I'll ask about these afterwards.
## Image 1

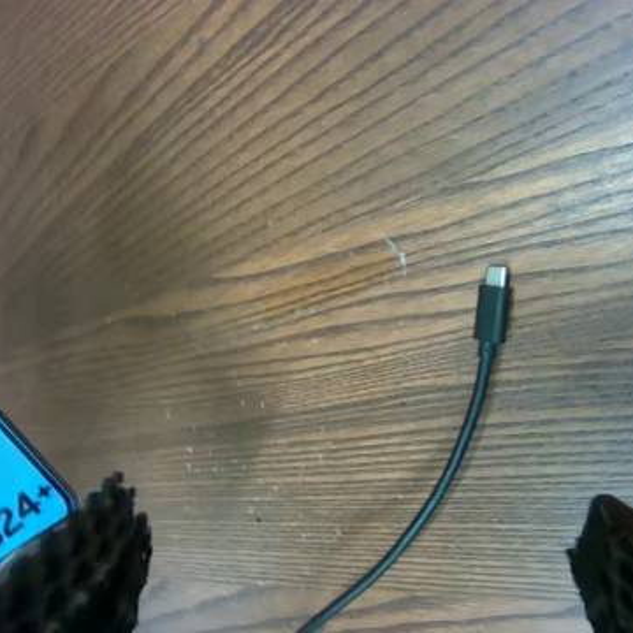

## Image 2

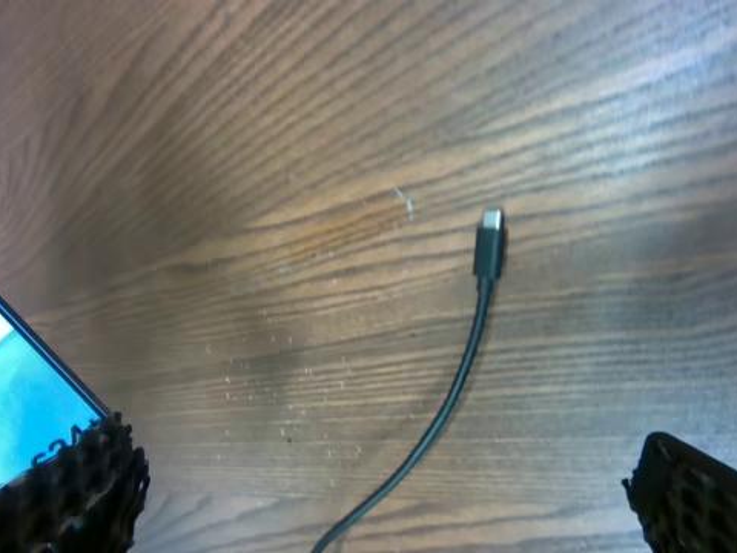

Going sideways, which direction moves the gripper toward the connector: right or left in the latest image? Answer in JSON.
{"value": "right"}

